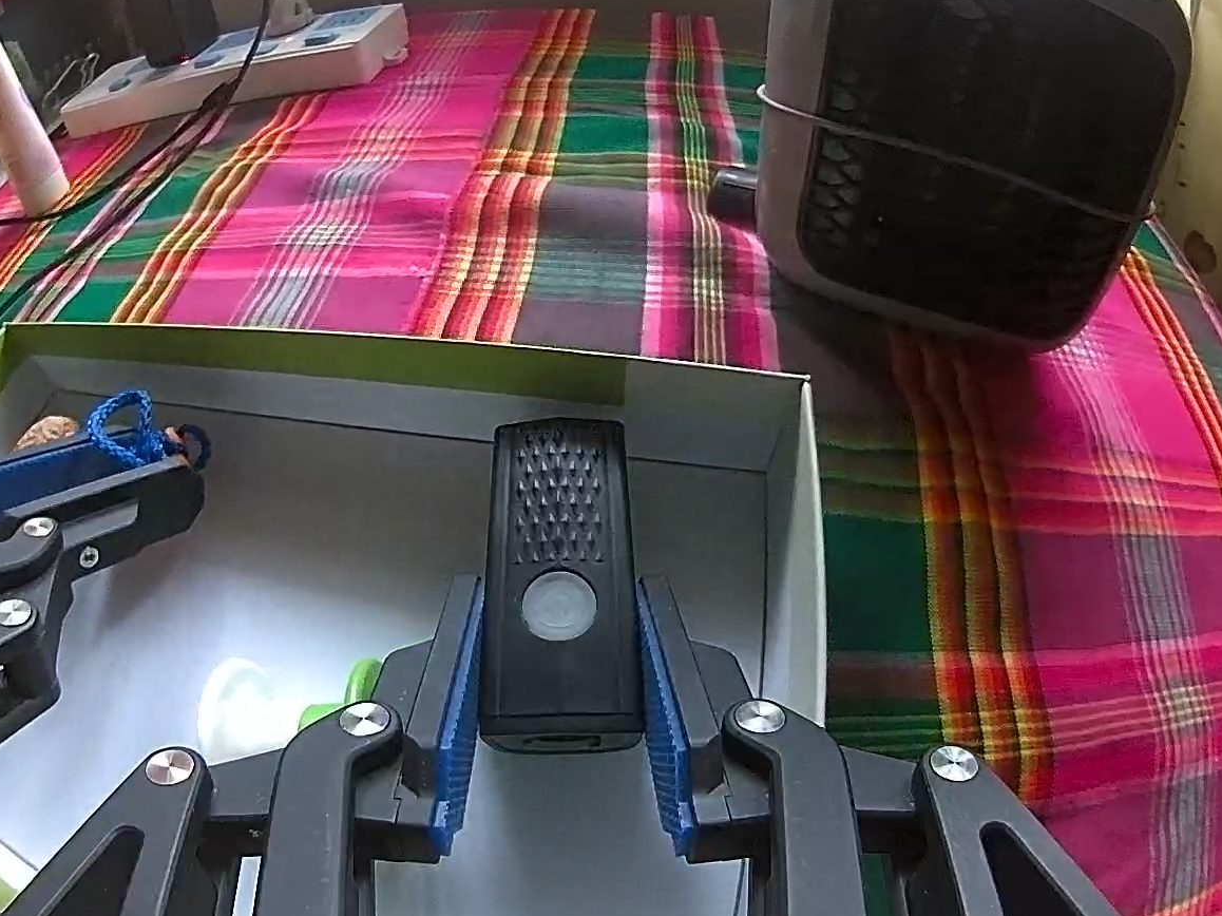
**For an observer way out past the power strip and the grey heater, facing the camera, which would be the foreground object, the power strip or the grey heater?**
The power strip.

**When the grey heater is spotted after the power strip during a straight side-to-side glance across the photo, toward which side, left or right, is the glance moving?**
Right.

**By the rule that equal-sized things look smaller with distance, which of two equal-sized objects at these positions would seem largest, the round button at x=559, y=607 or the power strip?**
The round button.

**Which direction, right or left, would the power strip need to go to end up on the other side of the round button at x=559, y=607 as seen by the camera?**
Right.

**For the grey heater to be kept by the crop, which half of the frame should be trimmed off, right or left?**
Left.

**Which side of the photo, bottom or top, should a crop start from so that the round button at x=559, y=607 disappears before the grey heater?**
Bottom.

